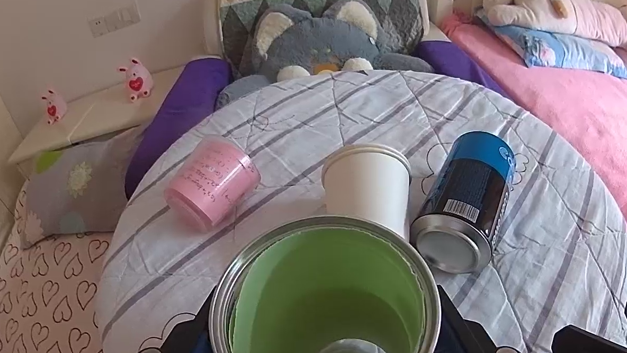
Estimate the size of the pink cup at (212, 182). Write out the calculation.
Real size ~ 7.6 cm
Edges: (183, 217), (241, 148)
Size in pixels = sqrt((241 - 183)**2 + (217 - 148)**2) = 90 px
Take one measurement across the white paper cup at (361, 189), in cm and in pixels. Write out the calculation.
Real size ~ 6.2 cm
Edges: (324, 188), (408, 192)
Size in pixels = sqrt((408 - 324)**2 + (192 - 188)**2) = 84 px
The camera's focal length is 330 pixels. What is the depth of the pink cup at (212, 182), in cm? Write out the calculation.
Depth = focal length * real size / size in pixels = 330 * 7.6 / 90 = 27.9 cm
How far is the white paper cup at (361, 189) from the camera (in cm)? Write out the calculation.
Depth = focal length * real size / size in pixels = 330 * 6.2 / 84 = 24.4 cm
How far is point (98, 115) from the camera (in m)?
1.011
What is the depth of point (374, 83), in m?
0.438
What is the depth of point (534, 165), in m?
0.308
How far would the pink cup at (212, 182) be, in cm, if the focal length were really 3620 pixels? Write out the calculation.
Depth = focal length * real size / size in pixels = 3620 * 7.6 / 90 = 305.7 cm
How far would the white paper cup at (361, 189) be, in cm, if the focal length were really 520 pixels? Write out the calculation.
Depth = focal length * real size / size in pixels = 520 * 6.2 / 84 = 38.4 cm
